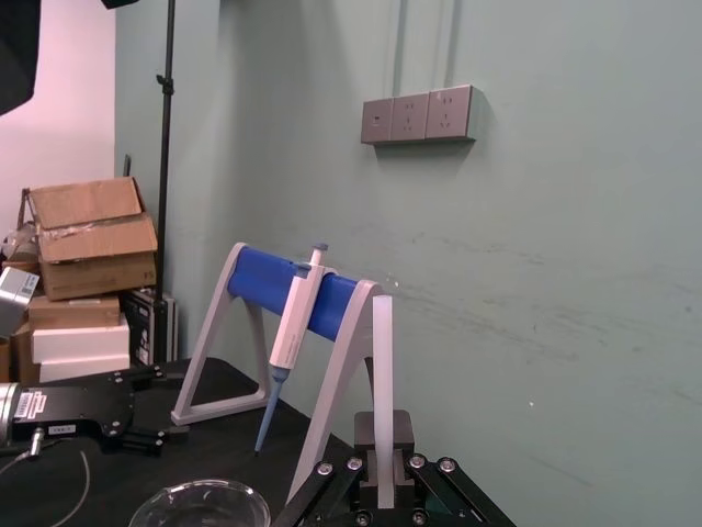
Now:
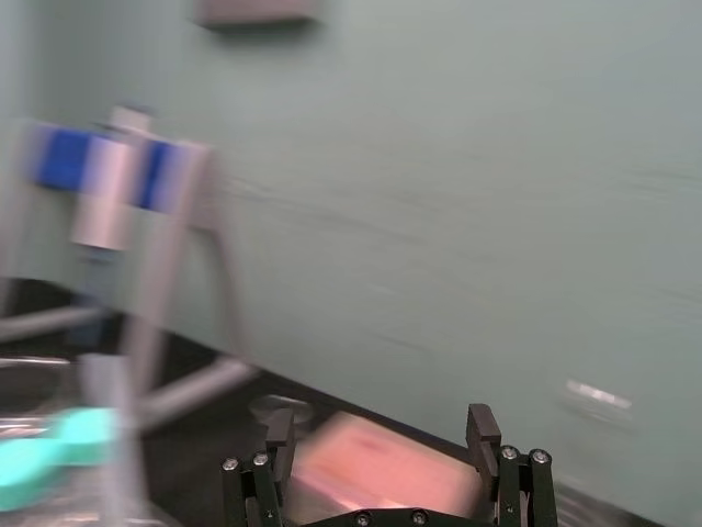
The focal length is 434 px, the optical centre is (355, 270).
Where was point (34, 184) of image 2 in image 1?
[230, 294]
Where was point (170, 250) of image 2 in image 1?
[339, 379]
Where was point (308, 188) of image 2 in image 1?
[458, 292]
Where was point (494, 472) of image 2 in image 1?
on the gripper
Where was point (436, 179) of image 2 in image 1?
[598, 296]
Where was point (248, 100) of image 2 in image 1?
[403, 207]
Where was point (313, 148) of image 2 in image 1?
[464, 255]
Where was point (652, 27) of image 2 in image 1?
out of view
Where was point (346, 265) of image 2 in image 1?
[494, 373]
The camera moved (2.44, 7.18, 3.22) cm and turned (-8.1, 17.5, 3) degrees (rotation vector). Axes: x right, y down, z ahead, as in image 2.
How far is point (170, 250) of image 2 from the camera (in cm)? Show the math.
In image 1: (339, 379)
Lens distortion: small
Without the rotation = (339, 379) rotated by (8.1, -17.5, -3) degrees = (207, 324)
Shift in y = 324 − 250 = 74 px
Pixels from centre = 324 − 270 = 54 px
Depth = (focal length × move down − pixels from centre × move ahead) ÷ shift = (434 × 7.18 − 54 × 3.22) ÷ 74 = (3116.12 − 173.88) ÷ 74 = 2942.24 ÷ 74 = 39.8 cm
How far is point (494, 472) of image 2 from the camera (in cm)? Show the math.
In image 1: it moves with the camera, so can't triangulate
Depth ≈ 14.7 cm
